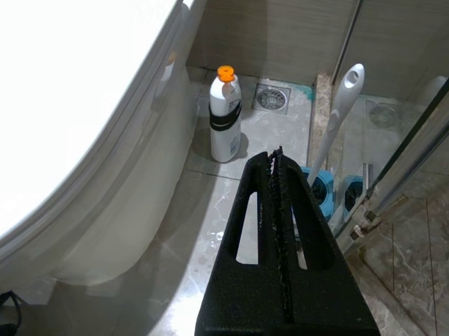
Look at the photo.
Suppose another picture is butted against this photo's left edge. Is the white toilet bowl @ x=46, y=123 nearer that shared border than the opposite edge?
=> yes
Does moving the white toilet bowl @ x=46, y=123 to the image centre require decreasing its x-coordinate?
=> no
